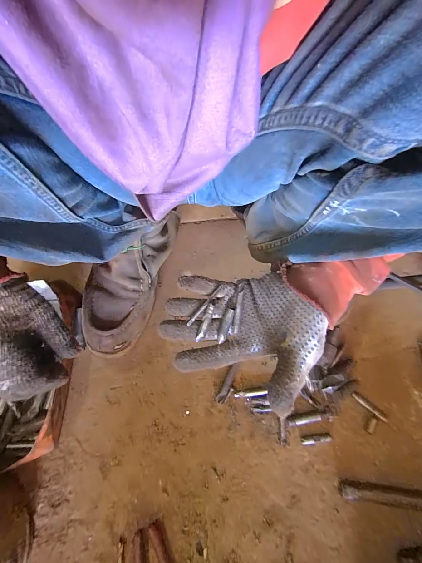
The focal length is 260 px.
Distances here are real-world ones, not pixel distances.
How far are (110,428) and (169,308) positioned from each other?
0.226 meters

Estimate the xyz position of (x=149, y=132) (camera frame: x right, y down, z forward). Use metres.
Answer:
(-0.038, -0.092, 0.162)

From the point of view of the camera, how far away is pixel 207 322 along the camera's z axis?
299 millimetres

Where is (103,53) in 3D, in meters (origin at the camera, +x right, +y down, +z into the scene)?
(-0.057, -0.121, 0.139)

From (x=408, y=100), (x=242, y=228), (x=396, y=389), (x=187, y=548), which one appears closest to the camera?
(x=408, y=100)

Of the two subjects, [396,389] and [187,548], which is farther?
[396,389]

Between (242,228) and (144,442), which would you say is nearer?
(144,442)

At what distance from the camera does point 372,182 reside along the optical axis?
117 mm

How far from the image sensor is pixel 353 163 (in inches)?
5.05

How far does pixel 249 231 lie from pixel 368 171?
25.4 centimetres

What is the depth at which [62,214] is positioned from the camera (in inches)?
9.64

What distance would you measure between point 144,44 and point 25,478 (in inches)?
19.58

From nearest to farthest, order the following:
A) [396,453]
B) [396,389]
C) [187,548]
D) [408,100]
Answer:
[408,100]
[187,548]
[396,453]
[396,389]

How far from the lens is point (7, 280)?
0.887ft

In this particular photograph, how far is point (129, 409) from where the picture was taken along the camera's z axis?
39.9cm

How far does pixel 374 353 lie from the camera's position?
41.3 cm

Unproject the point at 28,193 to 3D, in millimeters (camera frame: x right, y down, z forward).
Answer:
(-137, -66, 198)

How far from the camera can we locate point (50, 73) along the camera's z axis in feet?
0.451

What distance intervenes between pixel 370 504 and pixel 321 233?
345mm

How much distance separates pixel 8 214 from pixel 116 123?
0.368 ft

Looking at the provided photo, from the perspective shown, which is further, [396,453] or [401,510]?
[396,453]

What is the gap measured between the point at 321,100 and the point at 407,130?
4.4 centimetres

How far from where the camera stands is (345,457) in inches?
14.04
